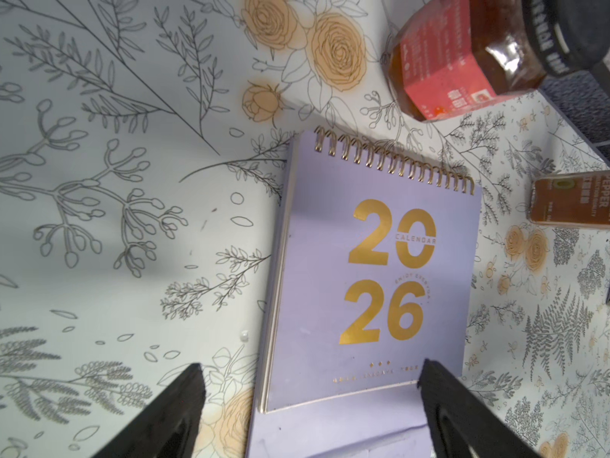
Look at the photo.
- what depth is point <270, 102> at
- Roughly 5 inches.
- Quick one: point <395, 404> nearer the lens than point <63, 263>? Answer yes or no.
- No.
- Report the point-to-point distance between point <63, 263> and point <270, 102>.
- Roughly 5 inches.
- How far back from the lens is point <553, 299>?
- Roughly 11 inches.
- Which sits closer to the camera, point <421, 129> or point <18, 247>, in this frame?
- Point <18, 247>.
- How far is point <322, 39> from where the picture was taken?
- Roughly 6 inches.
